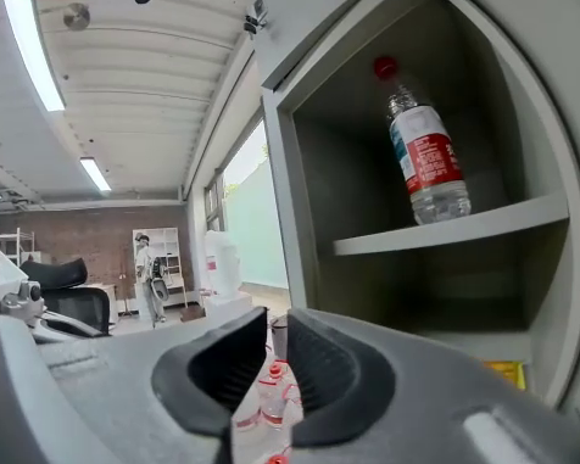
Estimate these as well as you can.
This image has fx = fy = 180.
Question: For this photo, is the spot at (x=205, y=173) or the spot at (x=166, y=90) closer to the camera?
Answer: The spot at (x=166, y=90).

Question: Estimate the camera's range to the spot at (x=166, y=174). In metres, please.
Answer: 3.09 metres.

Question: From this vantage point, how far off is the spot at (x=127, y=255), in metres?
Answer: 3.11 metres.

